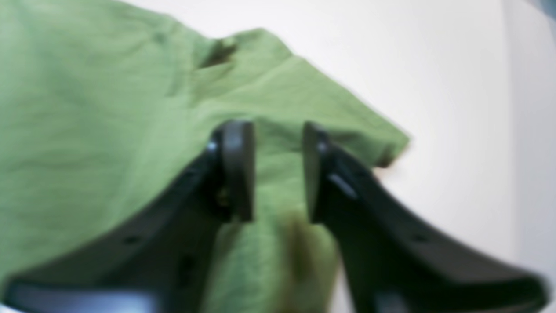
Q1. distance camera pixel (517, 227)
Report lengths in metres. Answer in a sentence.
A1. From the lens, pixel (517, 227) is about 0.174 m away.

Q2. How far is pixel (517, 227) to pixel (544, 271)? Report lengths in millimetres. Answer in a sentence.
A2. From pixel (517, 227) to pixel (544, 271) it is 32 mm.

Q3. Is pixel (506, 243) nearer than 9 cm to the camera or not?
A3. no

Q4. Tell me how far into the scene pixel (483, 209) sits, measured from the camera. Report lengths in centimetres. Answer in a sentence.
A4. Pixel (483, 209) appears at a camera distance of 17.7 cm.

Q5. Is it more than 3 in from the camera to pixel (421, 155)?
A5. yes

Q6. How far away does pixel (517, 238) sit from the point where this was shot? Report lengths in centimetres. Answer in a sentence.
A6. The distance from the camera to pixel (517, 238) is 17.1 cm.

